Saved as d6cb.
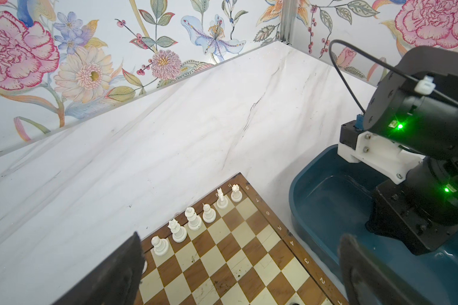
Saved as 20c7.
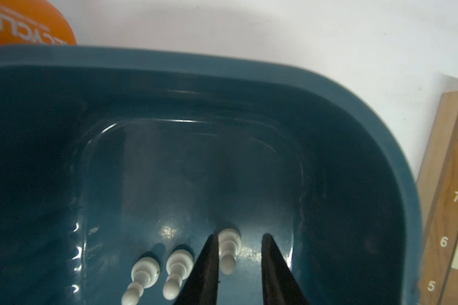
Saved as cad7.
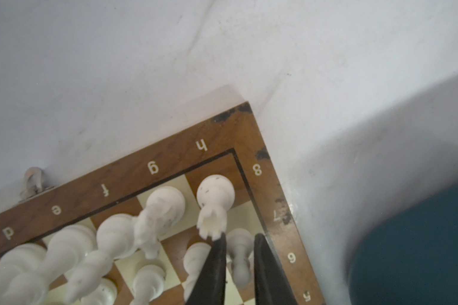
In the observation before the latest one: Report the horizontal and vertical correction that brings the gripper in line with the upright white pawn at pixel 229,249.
0.6 cm to the left / 2.3 cm down
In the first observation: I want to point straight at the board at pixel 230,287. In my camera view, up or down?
down
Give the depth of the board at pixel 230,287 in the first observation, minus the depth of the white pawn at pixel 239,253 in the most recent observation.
16.4 cm
